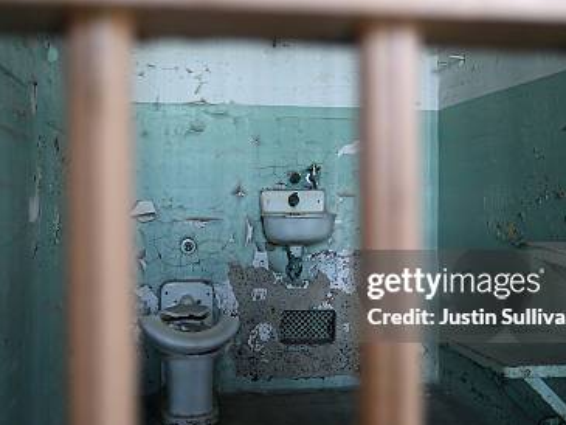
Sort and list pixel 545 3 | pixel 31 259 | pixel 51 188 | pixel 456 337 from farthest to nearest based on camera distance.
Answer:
pixel 456 337 > pixel 51 188 > pixel 31 259 > pixel 545 3

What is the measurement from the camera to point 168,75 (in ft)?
9.69

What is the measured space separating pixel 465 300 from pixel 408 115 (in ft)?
8.55

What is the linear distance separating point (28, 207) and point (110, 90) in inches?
49.9

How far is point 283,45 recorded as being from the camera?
3096 millimetres

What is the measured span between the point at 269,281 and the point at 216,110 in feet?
3.14

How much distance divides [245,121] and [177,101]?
1.22ft

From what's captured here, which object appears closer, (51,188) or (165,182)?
(51,188)

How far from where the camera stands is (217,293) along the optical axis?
3.05 meters

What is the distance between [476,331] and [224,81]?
174 cm

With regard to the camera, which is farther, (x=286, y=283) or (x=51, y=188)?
(x=286, y=283)

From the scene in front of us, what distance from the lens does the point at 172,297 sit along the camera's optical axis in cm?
293

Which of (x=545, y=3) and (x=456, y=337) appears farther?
(x=456, y=337)

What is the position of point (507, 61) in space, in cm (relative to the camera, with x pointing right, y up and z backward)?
(99, 67, -254)

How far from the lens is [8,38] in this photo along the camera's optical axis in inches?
51.4

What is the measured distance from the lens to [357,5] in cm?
41

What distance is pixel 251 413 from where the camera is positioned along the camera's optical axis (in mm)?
2875

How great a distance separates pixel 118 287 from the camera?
407 millimetres

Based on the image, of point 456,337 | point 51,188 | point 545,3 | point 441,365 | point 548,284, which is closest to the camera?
point 545,3

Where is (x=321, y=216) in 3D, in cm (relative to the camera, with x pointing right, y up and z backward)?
(19, -2, -284)

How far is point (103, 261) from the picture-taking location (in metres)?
0.40

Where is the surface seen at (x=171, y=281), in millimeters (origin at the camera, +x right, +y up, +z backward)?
(-575, -353, -2945)

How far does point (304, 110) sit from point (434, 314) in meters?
1.30
